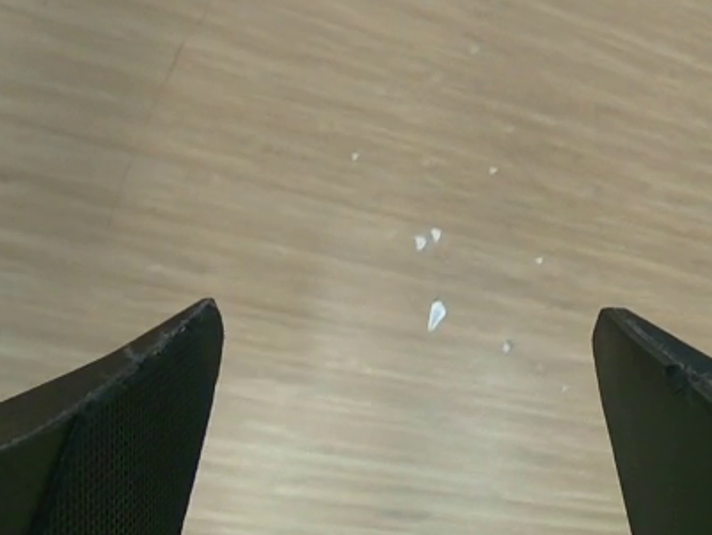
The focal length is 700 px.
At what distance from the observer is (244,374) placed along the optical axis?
367 millimetres

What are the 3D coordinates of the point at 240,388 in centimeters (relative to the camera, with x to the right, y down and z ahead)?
(-5.8, 6.1, 36.6)

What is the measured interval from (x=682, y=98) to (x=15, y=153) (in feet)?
1.26

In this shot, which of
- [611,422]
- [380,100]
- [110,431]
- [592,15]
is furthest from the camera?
[592,15]

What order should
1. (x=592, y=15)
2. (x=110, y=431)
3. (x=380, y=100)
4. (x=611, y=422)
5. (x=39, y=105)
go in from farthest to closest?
(x=592, y=15), (x=380, y=100), (x=39, y=105), (x=611, y=422), (x=110, y=431)

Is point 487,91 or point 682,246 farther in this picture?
point 682,246

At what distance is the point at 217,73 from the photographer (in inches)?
14.41

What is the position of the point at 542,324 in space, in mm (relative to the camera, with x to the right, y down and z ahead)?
(109, 33, 402)

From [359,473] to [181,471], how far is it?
0.26 metres

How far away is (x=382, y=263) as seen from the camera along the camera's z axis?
383 millimetres

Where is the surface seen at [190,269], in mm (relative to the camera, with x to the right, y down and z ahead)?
(-82, 0, 362)

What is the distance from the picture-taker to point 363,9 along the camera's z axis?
0.38 metres

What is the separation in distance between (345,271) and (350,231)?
21 mm

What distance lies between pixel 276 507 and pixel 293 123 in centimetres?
20.0

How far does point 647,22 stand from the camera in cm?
42.2

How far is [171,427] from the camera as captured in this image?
0.12 m

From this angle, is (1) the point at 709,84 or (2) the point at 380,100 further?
(1) the point at 709,84

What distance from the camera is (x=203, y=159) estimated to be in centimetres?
36.4

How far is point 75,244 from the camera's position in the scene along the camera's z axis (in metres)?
0.35

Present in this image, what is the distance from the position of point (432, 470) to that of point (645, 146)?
236mm

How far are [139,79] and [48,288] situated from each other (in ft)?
0.37

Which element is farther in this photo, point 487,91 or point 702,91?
point 702,91

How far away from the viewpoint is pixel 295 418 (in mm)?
372
